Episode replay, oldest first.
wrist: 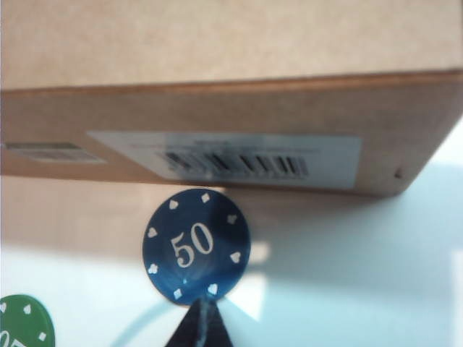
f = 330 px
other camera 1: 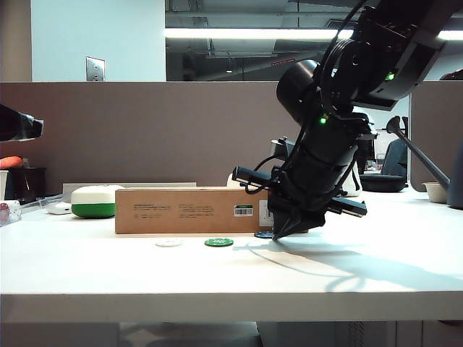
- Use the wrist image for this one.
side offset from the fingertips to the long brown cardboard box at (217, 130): right: 0.5 cm
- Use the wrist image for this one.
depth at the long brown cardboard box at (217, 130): 6.4 cm
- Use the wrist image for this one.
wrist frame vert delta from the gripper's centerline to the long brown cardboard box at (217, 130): up: 5.5 cm
